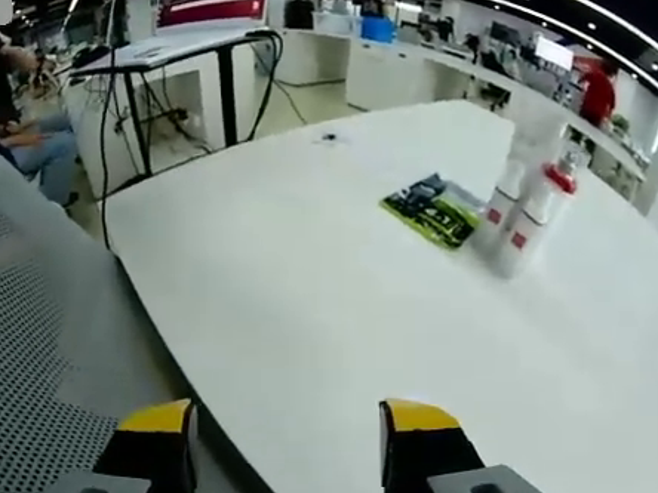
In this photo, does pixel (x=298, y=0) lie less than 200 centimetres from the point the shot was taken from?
No.
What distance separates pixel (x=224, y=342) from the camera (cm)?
Approx. 22.8 centimetres.
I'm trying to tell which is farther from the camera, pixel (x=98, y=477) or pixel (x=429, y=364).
Pixel (x=429, y=364).
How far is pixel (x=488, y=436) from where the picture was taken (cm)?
Approx. 19.1 centimetres.
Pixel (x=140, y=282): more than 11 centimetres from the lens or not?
Yes.
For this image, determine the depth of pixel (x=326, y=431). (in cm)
Approx. 18.7 centimetres.
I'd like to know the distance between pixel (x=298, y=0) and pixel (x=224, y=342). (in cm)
Approx. 388.8 centimetres.
